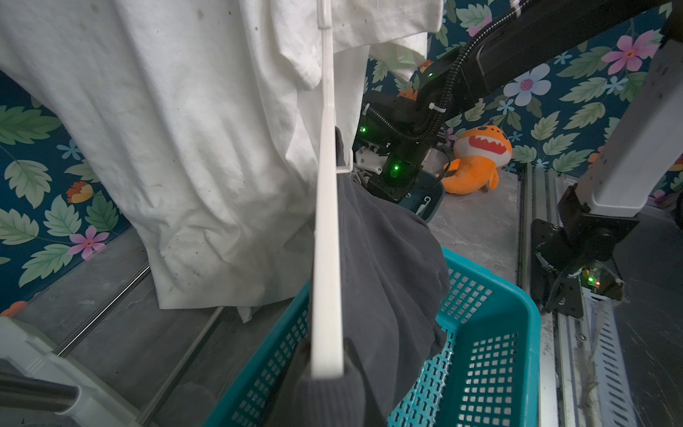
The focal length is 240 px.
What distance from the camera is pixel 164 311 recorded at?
1.271 ft

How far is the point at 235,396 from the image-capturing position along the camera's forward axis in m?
0.230

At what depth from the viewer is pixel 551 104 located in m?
0.569

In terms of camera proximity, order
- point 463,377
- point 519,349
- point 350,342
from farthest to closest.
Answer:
point 463,377 → point 519,349 → point 350,342

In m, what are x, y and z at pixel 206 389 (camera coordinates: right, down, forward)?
(-0.166, 0.221, 0.322)

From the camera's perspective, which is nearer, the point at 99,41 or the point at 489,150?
the point at 99,41

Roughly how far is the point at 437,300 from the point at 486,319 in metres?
0.160

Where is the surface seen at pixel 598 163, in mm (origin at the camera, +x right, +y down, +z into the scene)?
(362, -66, 320)

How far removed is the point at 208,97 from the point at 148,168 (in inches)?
4.95

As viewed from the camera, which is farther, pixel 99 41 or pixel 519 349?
pixel 519 349

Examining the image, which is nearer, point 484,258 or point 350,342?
point 350,342

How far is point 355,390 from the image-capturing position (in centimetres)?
6.2

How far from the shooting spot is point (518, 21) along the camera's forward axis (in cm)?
24.7

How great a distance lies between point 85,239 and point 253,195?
1.226 feet

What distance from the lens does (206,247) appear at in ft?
1.197

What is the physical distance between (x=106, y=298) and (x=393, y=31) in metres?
0.551

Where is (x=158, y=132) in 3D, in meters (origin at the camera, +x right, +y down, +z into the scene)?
(-0.204, -0.092, 0.283)

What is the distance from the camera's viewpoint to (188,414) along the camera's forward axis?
304 millimetres

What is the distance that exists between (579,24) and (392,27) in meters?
0.177

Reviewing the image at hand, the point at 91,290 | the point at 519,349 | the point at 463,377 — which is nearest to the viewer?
the point at 519,349

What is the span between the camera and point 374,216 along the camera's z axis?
26.8cm

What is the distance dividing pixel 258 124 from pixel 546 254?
21.29 inches

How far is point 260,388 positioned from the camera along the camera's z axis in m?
0.260
